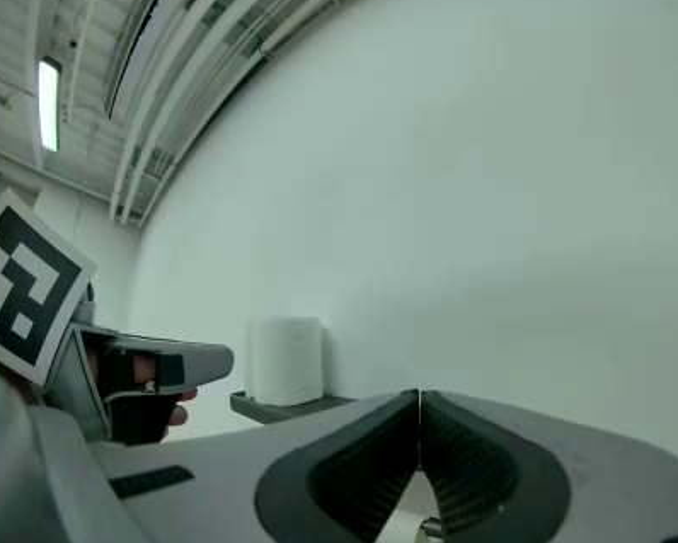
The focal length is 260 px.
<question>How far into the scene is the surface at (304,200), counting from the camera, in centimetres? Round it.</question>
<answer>52</answer>
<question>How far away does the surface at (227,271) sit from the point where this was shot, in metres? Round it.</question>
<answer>0.71</answer>
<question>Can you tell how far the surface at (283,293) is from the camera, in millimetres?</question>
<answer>483</answer>
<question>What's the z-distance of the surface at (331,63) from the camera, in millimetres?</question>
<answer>694</answer>
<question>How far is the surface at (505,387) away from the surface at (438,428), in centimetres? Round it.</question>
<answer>17</answer>
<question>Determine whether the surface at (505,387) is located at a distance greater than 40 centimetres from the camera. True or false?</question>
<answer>False.</answer>
